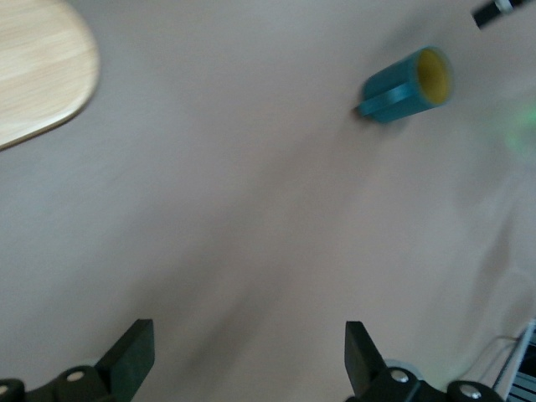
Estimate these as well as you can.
Right or left — which way should the gripper go to line up with the handle?
Right.
Answer right or left: which side of the mug is the gripper on in the image?
Left.
Quick one: down or up in the image to get the gripper lined up with the handle?
Up.
Would 10 cm of travel straight ahead put the fingertips further forward than the mug?
Nope.
